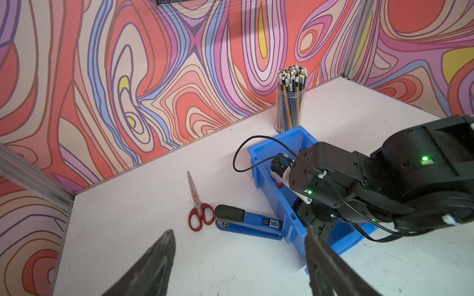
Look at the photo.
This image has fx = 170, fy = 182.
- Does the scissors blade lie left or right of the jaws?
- Left.
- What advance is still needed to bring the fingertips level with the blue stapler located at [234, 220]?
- 176 millimetres.
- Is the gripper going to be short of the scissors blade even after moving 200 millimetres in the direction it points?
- Yes.
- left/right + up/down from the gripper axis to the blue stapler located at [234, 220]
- 7 millimetres to the left, 194 millimetres down.
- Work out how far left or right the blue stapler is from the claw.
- 7 millimetres to the left.
